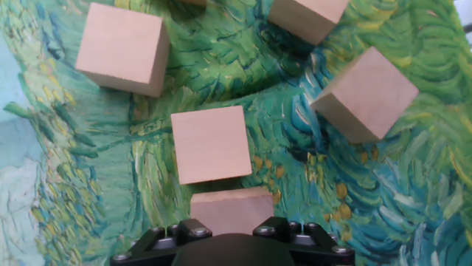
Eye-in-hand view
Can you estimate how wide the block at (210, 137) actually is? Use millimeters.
roughly 59 mm
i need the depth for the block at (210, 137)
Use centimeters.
roughly 27.5 cm
